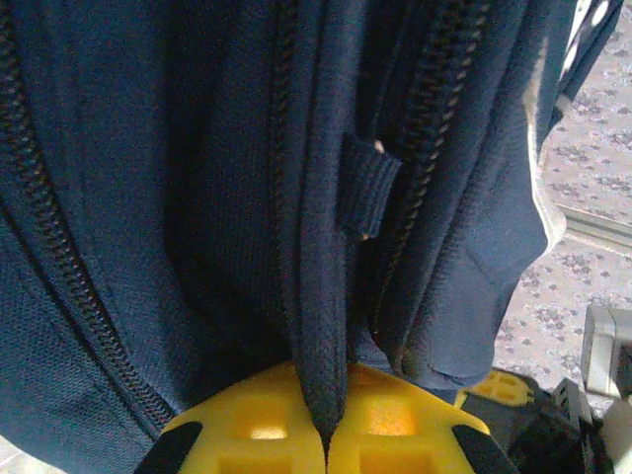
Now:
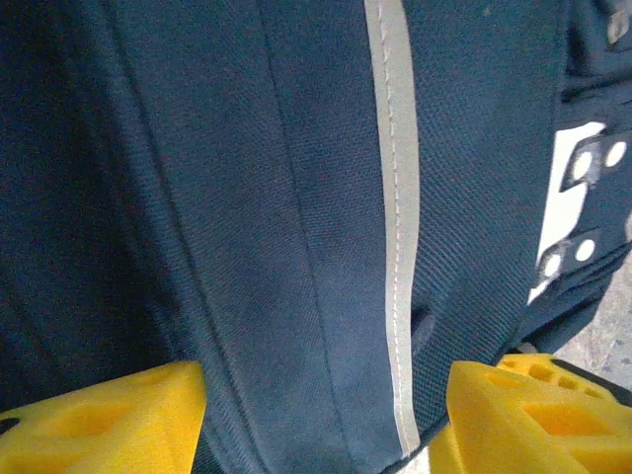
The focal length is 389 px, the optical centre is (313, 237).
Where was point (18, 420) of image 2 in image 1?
on the gripper
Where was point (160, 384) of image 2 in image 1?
on the gripper
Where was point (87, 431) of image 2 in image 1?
on the gripper
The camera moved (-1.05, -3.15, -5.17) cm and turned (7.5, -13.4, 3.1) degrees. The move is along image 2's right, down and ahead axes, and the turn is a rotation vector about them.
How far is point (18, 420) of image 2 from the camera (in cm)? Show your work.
Same point in image 1: it moves with the camera, so can't triangulate
Depth ≈ 6.4 cm
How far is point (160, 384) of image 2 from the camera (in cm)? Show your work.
Same point in image 1: it moves with the camera, so can't triangulate
Depth ≈ 7.7 cm
